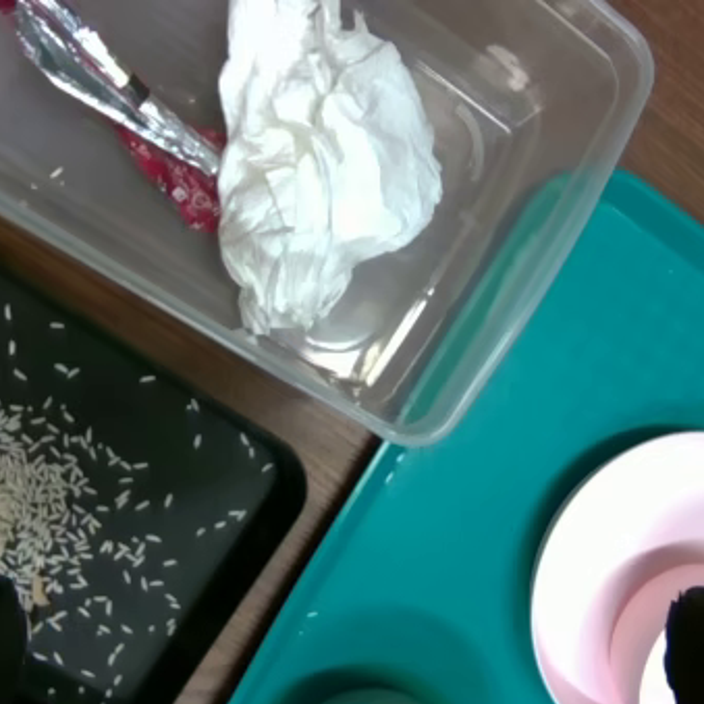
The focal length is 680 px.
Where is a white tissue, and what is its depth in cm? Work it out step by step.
Position in the image: (331, 187)
Opposite edges: (221, 167), (439, 167)
Apparent size = 439 - 221 = 218 px
Real size ≈ 10.1 cm
Distance = focal length × real size / apparent size = 680 × 10.1 / 218 = 31.5 cm
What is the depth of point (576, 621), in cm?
37.5
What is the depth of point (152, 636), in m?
0.338
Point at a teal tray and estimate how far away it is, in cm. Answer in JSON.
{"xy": [667, 345], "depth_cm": 38.5}
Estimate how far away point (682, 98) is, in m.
0.379
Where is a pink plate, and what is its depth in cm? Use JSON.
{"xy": [694, 499], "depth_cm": 38.5}
